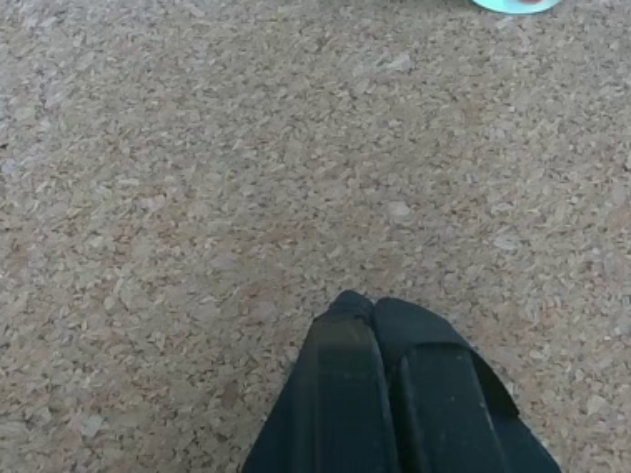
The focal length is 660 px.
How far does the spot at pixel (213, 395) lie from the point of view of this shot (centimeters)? 10.0
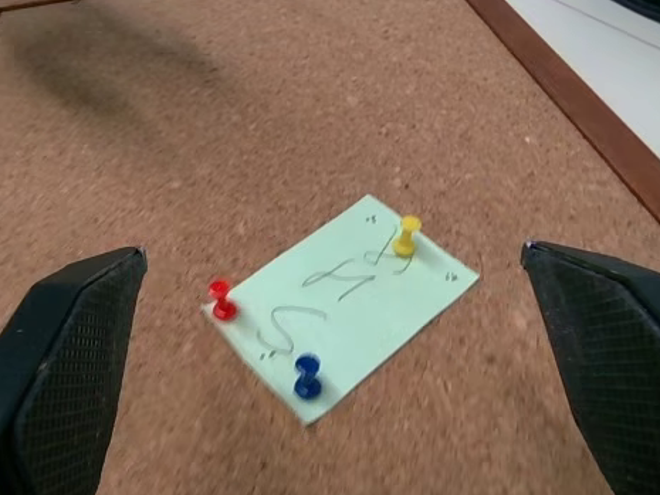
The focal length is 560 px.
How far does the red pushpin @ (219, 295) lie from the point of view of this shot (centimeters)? 17.3
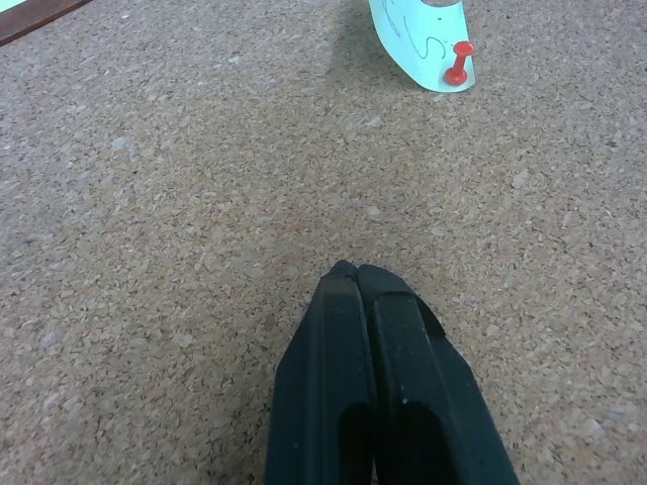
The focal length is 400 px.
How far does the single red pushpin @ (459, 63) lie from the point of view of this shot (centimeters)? 13.7
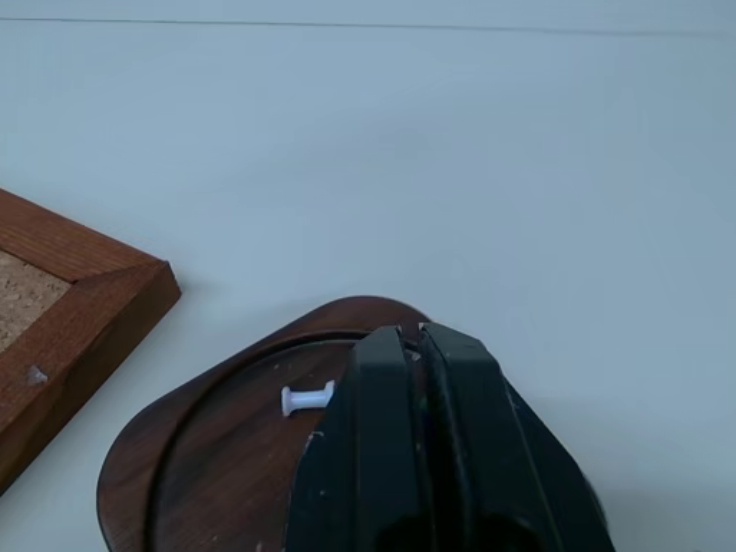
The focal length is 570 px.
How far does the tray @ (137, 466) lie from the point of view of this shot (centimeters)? 12.2
